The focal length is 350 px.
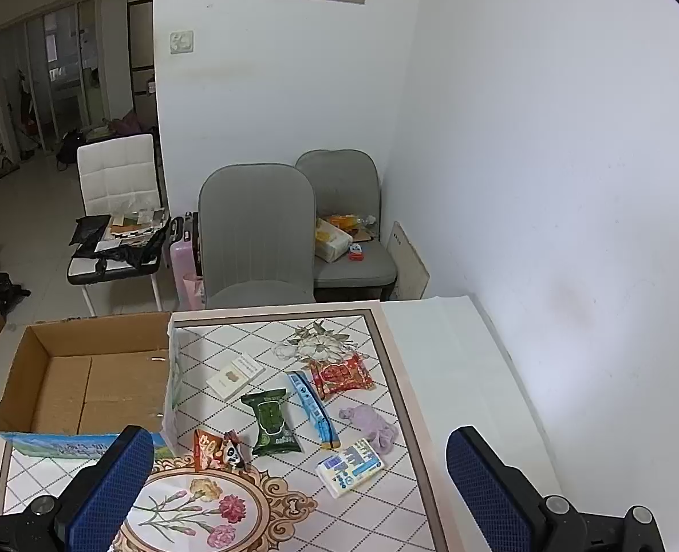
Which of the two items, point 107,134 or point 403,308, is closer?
point 403,308

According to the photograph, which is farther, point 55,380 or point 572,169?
point 572,169

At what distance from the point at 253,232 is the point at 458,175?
0.672 m

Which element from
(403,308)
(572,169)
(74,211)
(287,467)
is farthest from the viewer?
(74,211)

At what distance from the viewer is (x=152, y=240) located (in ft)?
4.224

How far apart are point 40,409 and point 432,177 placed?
127.9cm

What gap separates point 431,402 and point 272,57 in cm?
126.6

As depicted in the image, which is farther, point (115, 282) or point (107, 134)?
point (107, 134)

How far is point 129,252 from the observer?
1.238 m

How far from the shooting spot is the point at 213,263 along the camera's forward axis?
44.17 inches

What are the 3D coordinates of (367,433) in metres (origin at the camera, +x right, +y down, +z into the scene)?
(0.055, 0.277, 0.582)

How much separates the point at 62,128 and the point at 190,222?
11.810ft

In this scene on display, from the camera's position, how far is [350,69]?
1233 mm

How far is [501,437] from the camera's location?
0.612m

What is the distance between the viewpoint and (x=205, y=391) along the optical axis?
1.933ft

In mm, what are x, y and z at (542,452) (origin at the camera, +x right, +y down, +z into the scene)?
(447, 350, 593)

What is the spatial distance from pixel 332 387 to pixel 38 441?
529mm

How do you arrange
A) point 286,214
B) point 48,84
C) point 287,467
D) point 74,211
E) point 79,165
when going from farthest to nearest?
point 48,84
point 74,211
point 79,165
point 286,214
point 287,467

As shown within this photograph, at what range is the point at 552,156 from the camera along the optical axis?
0.643 m

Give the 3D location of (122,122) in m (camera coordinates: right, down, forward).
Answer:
(-2.295, -1.810, 3.114)

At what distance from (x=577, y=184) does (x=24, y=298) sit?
253.3 centimetres

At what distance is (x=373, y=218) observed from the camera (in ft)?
5.157

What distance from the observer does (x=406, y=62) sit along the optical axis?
4.074 feet
